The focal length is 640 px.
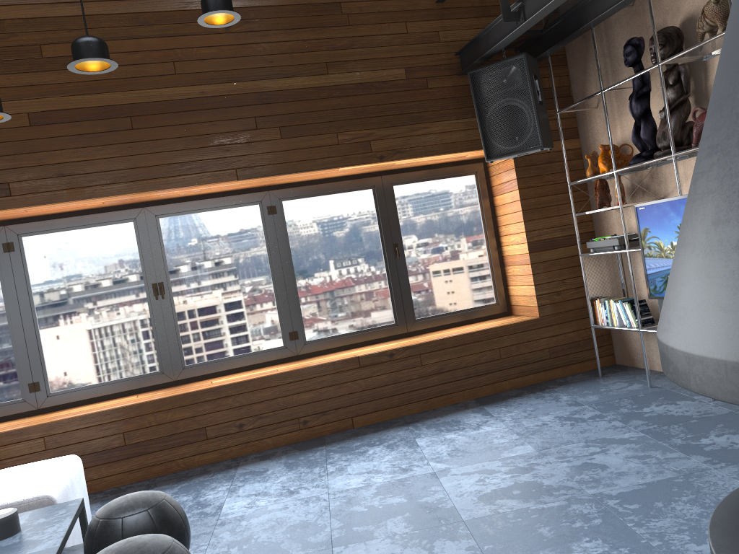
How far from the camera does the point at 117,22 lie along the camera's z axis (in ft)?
14.5

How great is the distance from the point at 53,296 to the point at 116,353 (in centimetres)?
61

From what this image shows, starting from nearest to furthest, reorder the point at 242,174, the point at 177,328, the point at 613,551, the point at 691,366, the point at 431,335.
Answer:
the point at 691,366
the point at 613,551
the point at 242,174
the point at 177,328
the point at 431,335

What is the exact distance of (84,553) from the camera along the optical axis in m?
2.44

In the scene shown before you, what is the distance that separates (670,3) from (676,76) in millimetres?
554

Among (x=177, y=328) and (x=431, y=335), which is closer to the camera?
(x=177, y=328)

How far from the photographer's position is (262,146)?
15.3ft

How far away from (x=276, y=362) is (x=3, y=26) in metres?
3.01

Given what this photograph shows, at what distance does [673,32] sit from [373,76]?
2.09 meters

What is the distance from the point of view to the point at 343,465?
3.98m

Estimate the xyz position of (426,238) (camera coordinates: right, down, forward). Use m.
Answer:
(0.50, -0.32, 5.52)

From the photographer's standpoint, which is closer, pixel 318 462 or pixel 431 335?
pixel 318 462

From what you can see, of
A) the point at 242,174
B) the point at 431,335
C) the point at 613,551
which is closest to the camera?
the point at 613,551

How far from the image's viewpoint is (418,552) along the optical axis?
2663 mm

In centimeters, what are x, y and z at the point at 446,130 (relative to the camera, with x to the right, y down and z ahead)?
(61, -115, 508)

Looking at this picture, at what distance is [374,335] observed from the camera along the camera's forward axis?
5.35 m

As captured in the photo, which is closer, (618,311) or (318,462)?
(318,462)

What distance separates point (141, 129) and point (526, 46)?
3067mm

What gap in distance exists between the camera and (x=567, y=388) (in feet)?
16.2

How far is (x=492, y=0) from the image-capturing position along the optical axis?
17.1ft

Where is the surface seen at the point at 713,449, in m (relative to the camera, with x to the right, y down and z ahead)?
(1.73, 0.88, 3.22)

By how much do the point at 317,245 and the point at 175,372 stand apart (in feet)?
4.88

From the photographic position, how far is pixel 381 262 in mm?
5400
